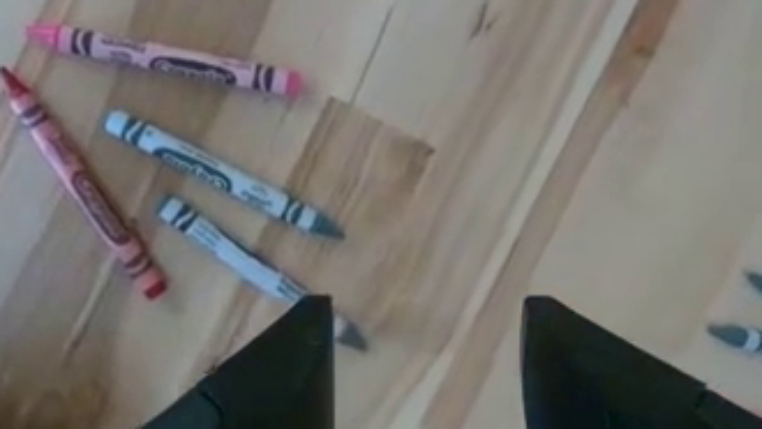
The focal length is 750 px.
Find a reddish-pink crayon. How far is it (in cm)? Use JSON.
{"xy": [77, 40], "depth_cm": 24.7}
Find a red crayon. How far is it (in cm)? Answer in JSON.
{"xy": [63, 155], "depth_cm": 25.2}
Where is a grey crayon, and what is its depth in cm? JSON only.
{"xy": [128, 130], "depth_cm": 25.2}
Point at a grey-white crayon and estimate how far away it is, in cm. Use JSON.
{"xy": [181, 217], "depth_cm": 26.1}
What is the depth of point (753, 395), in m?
0.311
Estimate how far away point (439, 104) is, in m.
0.275
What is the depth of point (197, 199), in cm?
26.6
